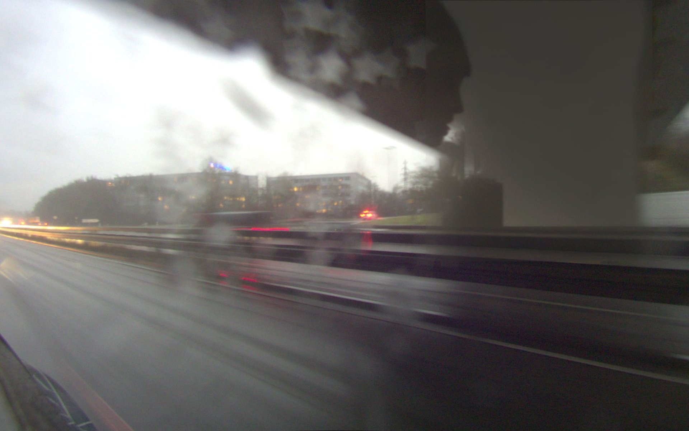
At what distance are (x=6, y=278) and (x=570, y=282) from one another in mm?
13130

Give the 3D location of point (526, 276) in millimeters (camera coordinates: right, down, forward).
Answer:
(2651, 849, 5077)

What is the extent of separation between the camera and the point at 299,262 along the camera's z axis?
26.6 ft

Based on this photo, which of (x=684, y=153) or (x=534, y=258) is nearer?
(x=534, y=258)

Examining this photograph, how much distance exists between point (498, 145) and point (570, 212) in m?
11.4

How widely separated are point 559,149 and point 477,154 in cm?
783

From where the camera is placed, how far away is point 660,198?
1925 cm

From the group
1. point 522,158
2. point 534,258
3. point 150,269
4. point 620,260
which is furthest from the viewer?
point 522,158

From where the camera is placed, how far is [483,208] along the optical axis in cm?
1945

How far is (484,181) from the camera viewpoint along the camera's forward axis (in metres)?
19.6

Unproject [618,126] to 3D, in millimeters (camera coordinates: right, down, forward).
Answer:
(10606, -3246, 13587)

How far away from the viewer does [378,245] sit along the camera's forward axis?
22.8 feet

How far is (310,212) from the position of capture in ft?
247

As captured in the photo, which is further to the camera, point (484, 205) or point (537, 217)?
point (537, 217)

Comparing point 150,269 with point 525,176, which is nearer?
point 150,269

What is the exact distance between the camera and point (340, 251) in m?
7.88

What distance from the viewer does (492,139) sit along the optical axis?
68.0 ft

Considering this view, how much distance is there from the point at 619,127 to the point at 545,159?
46.4ft

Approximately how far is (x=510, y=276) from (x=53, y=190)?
5.80m

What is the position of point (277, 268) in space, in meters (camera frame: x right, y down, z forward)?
(-2.02, 1.71, 11.64)

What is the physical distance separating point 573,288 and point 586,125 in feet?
38.5

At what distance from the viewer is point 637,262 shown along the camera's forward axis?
15.1 feet

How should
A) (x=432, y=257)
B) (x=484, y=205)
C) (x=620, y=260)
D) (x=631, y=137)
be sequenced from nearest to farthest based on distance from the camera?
1. (x=620, y=260)
2. (x=432, y=257)
3. (x=631, y=137)
4. (x=484, y=205)
